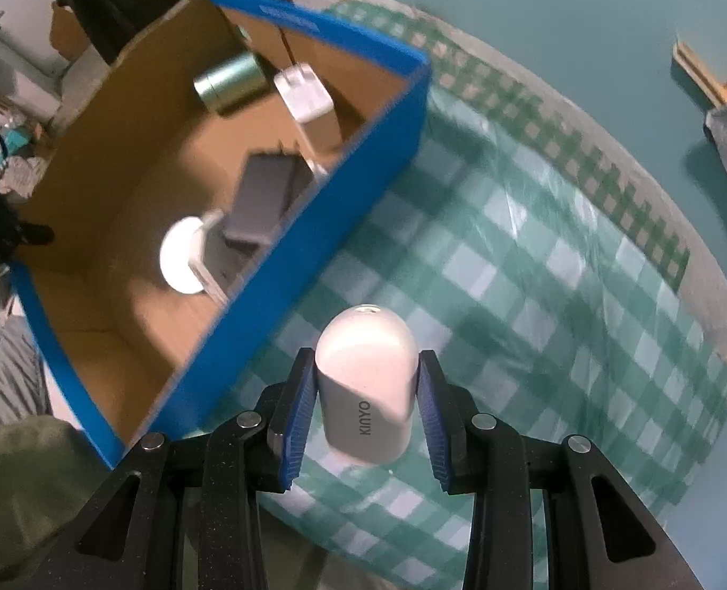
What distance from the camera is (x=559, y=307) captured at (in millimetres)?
233

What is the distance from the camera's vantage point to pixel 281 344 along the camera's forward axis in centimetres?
24.8

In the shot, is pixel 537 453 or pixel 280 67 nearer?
pixel 537 453

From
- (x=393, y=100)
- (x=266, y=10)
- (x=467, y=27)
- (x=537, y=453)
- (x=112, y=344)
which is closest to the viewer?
(x=537, y=453)

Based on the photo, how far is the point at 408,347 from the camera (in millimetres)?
107

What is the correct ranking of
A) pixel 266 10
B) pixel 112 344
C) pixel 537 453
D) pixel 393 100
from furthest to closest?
pixel 112 344 > pixel 266 10 > pixel 393 100 > pixel 537 453

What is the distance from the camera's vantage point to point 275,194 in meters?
0.18

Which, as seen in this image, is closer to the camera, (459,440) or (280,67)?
(459,440)

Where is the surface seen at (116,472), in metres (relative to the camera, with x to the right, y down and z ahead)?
(-0.057, 0.042, 0.051)

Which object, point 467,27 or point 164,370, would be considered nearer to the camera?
point 164,370

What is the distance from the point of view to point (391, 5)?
59.0 cm

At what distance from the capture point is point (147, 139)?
24.3 centimetres

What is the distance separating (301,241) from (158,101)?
0.747 feet

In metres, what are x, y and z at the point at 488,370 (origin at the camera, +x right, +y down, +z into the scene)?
(0.096, 0.059, 0.235)

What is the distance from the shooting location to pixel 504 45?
20.30 inches

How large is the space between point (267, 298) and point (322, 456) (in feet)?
0.47

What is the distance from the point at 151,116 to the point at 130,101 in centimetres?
3.3

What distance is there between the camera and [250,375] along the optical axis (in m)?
0.25

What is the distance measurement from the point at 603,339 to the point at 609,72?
543 mm

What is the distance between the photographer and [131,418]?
0.605ft

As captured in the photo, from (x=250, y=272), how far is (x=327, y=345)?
0.06 meters

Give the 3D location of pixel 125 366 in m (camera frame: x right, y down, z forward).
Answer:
(-0.207, 0.066, 0.226)

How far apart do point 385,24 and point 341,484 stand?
35.77 inches
